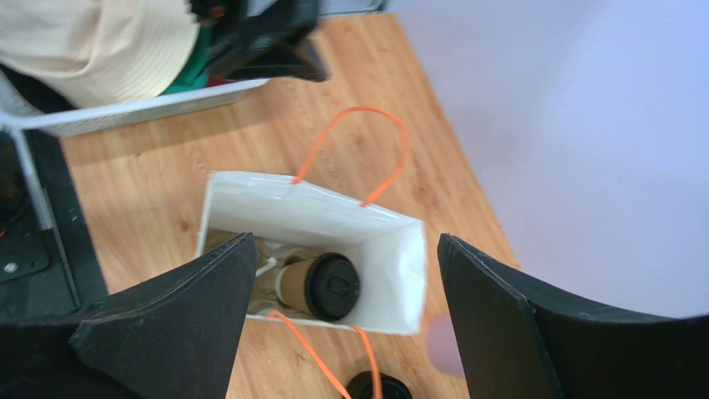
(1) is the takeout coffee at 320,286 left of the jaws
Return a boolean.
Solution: True
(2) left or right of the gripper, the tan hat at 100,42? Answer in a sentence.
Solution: To line up with the tan hat at 100,42, the gripper must shift left.
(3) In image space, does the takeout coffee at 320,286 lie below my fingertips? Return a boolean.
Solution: True.
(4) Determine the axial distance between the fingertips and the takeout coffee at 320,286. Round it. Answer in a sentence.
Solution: The forward distance from the fingertips along the tool axis to the takeout coffee at 320,286 is 12 centimeters.
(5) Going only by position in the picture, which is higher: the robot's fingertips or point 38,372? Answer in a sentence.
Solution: In the picture, the robot's fingertips appear higher than point 38,372.
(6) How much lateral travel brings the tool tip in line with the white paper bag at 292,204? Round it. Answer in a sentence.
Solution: Measured left/right from the fingertips, the white paper bag at 292,204 sits 6 centimeters left.
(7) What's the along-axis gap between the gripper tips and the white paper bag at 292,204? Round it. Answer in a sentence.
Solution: Only counting the approach direction, the white paper bag at 292,204 is forward of the fingertip plane by 16 centimeters.
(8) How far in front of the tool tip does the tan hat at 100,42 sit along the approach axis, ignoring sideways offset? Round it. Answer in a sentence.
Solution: The along-axis distance from the fingertips to the tan hat at 100,42 works out to 32 centimeters.
